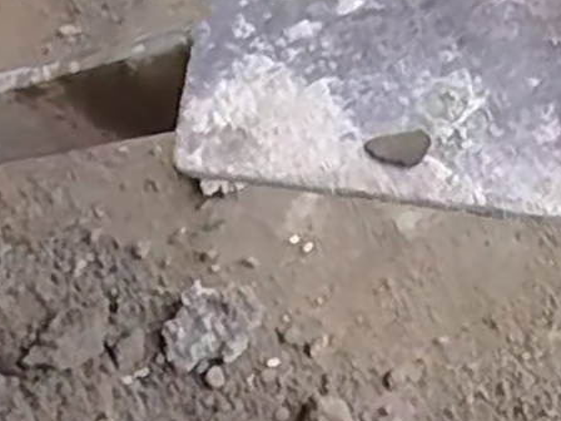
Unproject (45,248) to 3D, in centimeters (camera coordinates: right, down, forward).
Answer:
(-16.0, 2.6, 67.8)

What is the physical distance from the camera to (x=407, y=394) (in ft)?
2.00

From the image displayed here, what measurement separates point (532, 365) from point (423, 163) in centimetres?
33.6

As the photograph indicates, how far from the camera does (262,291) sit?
65.1cm

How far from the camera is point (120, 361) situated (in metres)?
0.63

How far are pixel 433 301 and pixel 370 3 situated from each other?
1.094ft

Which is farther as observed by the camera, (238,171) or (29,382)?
(29,382)

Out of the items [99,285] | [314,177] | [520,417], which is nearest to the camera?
[314,177]

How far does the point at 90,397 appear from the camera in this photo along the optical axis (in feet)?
2.00

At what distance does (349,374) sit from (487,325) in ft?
0.31

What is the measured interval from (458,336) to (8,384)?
0.924ft

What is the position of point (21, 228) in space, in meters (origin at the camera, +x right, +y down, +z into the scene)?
(-0.179, 0.012, 0.691)

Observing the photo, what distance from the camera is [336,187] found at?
31.4cm

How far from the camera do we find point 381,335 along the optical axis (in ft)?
2.07

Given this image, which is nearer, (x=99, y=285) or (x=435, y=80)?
(x=435, y=80)

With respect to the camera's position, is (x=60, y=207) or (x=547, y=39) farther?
(x=60, y=207)

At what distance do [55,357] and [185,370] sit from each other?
80mm

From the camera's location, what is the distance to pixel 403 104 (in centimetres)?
32.1

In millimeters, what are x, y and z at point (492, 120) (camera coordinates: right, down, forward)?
(70, -29, 310)

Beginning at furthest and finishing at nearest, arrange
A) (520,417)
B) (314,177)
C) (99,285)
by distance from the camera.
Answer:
(99,285) → (520,417) → (314,177)

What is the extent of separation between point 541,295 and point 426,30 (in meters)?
0.34

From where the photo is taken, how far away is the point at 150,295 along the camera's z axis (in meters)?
0.66

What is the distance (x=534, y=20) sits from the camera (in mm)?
323
